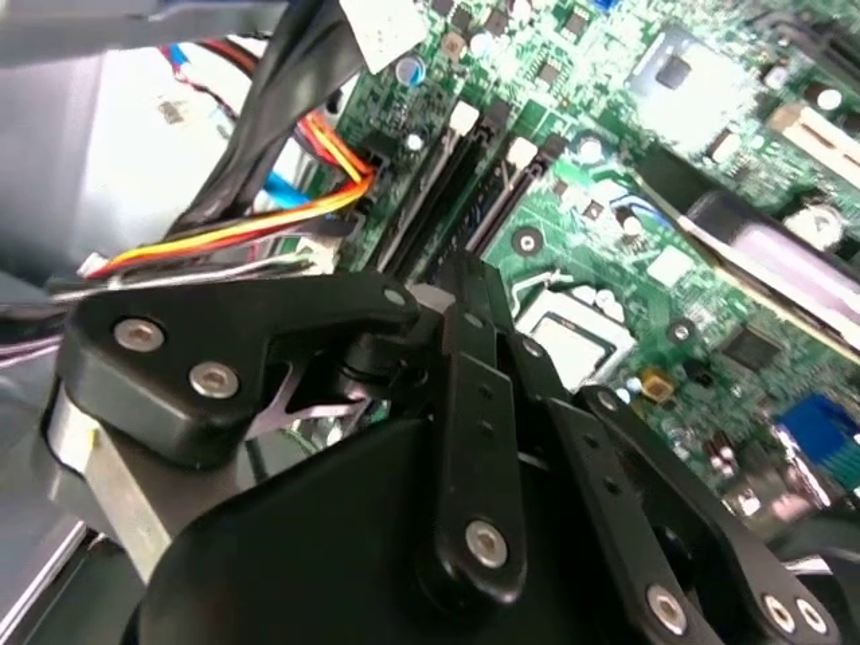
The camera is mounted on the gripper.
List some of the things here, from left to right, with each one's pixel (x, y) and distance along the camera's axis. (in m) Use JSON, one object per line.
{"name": "black cable bundle", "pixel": [313, 50], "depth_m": 0.112}
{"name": "black RAM slot", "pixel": [437, 203], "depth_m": 0.187}
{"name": "black square chip", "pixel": [461, 19], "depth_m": 0.162}
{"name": "black square chip", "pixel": [497, 20], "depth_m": 0.161}
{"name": "black RAM slot", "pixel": [501, 188], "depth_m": 0.177}
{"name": "black square chip", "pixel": [548, 74], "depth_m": 0.169}
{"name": "green circuit board", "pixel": [573, 70], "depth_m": 0.169}
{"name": "black square chip", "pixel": [577, 23], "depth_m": 0.161}
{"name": "black square chip", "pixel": [675, 71], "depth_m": 0.166}
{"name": "black square chip", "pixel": [749, 348], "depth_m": 0.215}
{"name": "white connector slot", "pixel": [801, 125], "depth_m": 0.161}
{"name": "black RAM slot", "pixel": [835, 50], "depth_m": 0.156}

